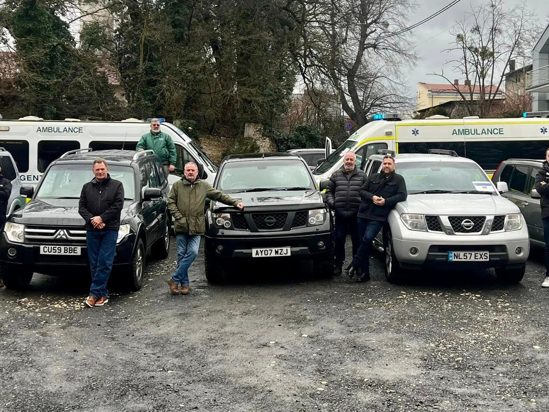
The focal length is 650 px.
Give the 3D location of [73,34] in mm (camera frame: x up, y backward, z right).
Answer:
(7004, -26103, -8190)

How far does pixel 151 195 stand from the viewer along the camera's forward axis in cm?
885

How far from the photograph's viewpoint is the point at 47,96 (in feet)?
82.1

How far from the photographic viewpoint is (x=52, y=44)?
24.8 meters

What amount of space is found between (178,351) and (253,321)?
4.12 ft

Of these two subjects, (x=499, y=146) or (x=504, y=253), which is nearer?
(x=504, y=253)

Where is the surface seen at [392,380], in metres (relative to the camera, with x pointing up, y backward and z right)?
(-1.40, -5.39, 0.95)

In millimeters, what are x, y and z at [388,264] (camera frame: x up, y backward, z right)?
(-800, -9133, 1564)

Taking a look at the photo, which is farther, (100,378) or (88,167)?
(88,167)

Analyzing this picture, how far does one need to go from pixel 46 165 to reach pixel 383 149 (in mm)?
7707

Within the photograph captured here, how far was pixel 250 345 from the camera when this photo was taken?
252 inches

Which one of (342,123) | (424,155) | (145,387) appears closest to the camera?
(145,387)

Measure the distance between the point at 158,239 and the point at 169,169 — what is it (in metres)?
1.79

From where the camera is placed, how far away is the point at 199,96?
2712cm

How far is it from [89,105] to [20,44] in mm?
3435

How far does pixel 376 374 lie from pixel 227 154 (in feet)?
73.5

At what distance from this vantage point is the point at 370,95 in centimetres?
2925

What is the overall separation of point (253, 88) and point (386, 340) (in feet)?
70.9

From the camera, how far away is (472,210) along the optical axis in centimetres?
863

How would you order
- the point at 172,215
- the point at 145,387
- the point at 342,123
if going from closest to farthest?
the point at 145,387
the point at 172,215
the point at 342,123

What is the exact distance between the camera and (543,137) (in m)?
14.8

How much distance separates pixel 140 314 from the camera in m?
7.61

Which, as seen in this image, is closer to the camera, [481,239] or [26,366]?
[26,366]
